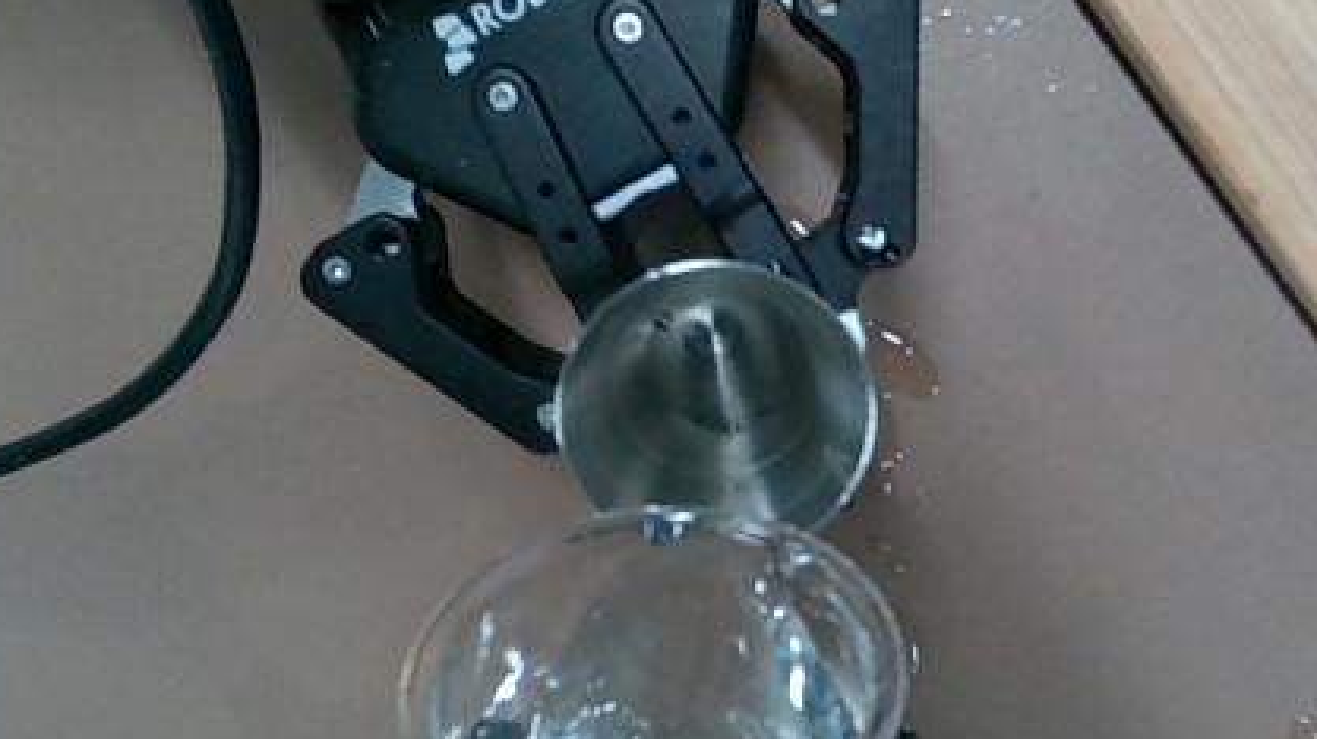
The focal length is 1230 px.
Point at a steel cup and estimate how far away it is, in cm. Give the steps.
Location: (712, 412)
Edge pixels: (559, 375), (877, 404)
Size in the image = sqrt((877 - 559)^2 + (404 - 375)^2) = 319 px
Actual size ≈ 4.6 cm
Depth = focal length * actual size / size in the image = 1230 * 4.6 / 319 = 17.7 cm
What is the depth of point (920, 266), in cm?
30.1
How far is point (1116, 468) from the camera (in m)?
0.300
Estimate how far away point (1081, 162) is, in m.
0.293
